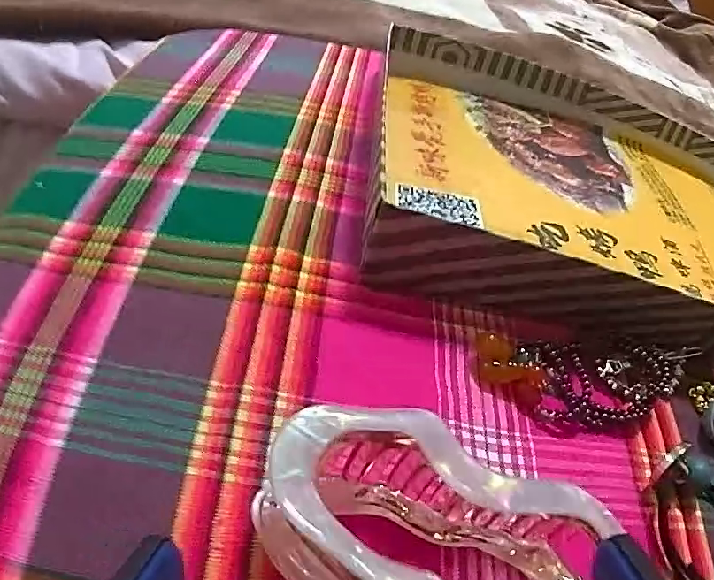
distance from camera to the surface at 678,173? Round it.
37cm
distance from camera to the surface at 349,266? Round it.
20cm
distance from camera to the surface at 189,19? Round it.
43cm
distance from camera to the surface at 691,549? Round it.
14cm
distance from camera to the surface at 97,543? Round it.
11cm
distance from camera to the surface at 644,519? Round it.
15cm
